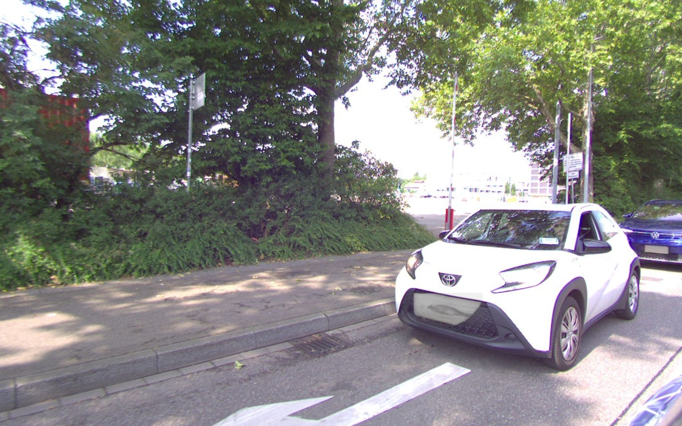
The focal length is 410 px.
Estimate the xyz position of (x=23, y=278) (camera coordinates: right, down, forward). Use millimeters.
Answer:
(-4427, 877, 5551)

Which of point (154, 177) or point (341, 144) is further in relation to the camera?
point (341, 144)

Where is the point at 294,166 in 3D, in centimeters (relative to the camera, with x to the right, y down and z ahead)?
(-115, -110, 998)

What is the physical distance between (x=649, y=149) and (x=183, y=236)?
3176 cm

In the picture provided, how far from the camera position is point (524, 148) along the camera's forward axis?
100ft

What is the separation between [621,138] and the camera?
25.9 meters

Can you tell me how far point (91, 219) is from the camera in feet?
21.9

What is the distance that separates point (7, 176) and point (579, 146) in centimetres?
2573

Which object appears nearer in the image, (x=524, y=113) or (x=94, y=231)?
(x=94, y=231)

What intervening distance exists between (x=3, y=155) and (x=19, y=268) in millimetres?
1595

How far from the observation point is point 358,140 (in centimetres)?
1133

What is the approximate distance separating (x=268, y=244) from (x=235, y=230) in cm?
73

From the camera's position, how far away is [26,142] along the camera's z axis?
6.08 meters

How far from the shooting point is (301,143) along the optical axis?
31.1 ft

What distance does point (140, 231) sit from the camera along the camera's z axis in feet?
21.2

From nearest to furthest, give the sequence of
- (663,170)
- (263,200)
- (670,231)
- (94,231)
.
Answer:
(94,231) → (263,200) → (670,231) → (663,170)

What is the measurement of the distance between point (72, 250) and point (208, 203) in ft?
7.75

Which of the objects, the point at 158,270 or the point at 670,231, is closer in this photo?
the point at 158,270

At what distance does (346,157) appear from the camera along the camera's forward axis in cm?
1093

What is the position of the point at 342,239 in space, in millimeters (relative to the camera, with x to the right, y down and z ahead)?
(20, 576, 9477)

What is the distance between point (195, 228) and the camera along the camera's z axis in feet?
23.8

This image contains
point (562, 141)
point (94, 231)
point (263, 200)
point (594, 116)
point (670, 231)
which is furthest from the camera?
point (562, 141)

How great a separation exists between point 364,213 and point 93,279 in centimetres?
641
